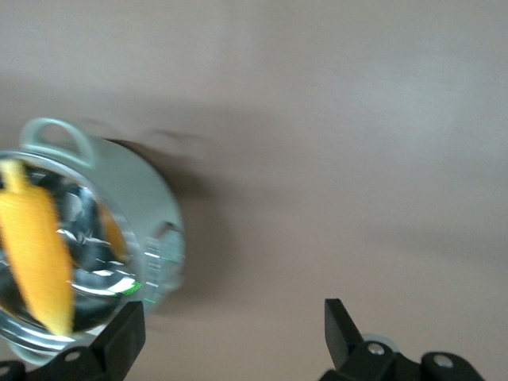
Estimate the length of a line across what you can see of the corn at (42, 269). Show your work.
Real size ≈ 20.0 cm
Opposite edges: (9, 159), (62, 334)
Size in pixels = √((62 - 9)² + (334 - 159)²) = 183 px
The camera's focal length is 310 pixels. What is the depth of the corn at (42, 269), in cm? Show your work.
Distance = focal length · real size / size in pixels = 310 · 20.0 / 183 = 33.9 cm
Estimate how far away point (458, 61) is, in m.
0.340
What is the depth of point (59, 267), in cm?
33.0
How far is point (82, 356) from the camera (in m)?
0.102
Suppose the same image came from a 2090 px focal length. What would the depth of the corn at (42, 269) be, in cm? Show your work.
Distance = focal length · real size / size in pixels = 2090 · 20.0 / 183 = 228.4 cm
